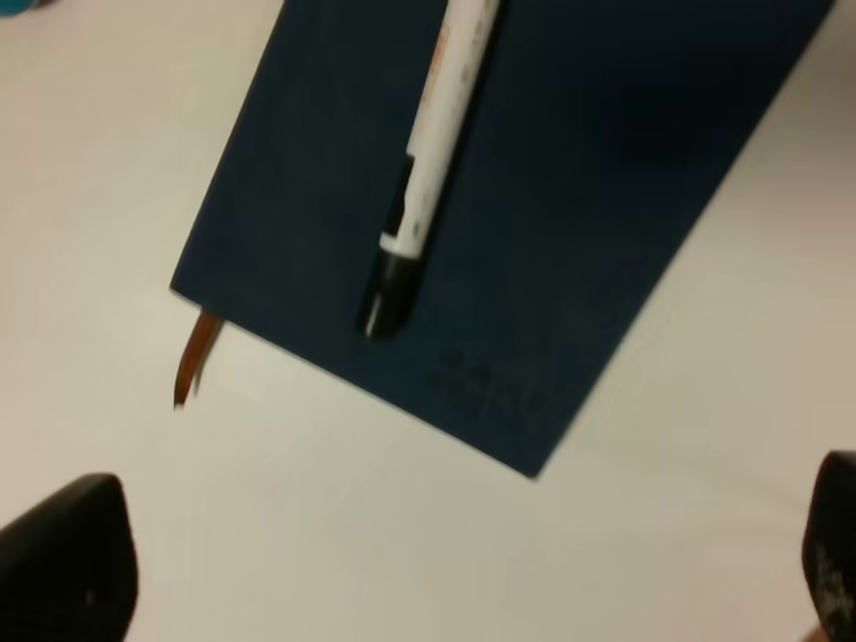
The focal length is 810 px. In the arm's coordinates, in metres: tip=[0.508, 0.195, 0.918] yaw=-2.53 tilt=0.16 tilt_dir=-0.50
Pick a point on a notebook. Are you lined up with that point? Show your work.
Notebook: pixel (562, 226)
Spot straight below the gripper: (475, 286)
Gap right in the image ≈ 0.030 m
Gap up in the image ≈ 0.022 m
Image right, in the arm's axes = (cos(yaw), sin(yaw)) = (cos(-2.53), sin(-2.53)) = (-0.819, -0.574)
Image up, in the arm's axes = (-sin(yaw), cos(yaw)) = (0.574, -0.819)
Move = gap right · image right + gap up · image up = 0.030 · (-0.819, -0.574) + 0.022 · (0.574, -0.819) = (-0.012, -0.035) m
Target = tip + move = (0.508, 0.195) + (-0.012, -0.035) = (0.496, 0.160) m
Distance to move = √((-0.012)² + (-0.035)²) = 0.037 m
Lined up (within 0.02 m)? 0.037 ≥ 0.02, so no
